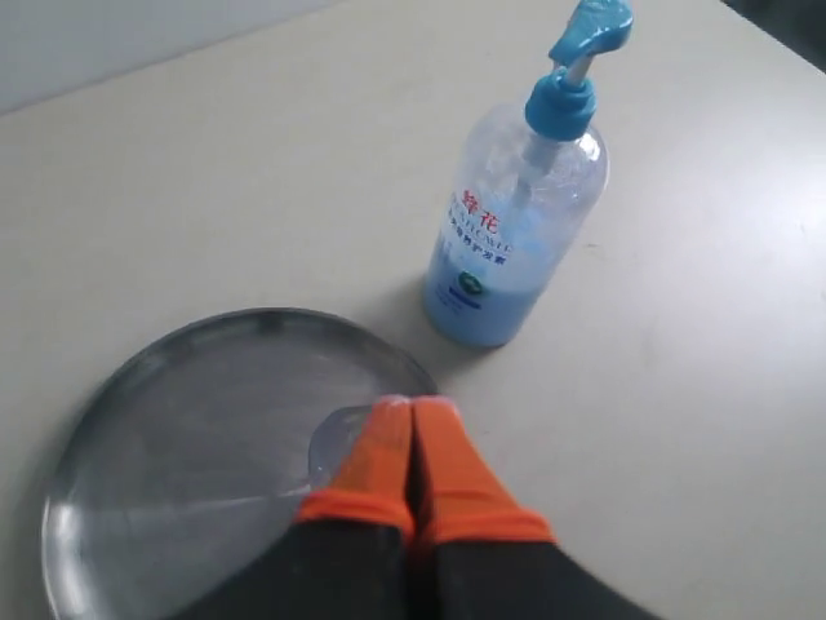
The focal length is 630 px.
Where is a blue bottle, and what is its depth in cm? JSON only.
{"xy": [532, 177], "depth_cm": 35.0}
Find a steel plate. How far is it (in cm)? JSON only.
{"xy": [182, 478], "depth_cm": 40.5}
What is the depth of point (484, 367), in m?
0.478
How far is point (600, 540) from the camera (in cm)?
42.1
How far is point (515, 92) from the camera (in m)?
0.657
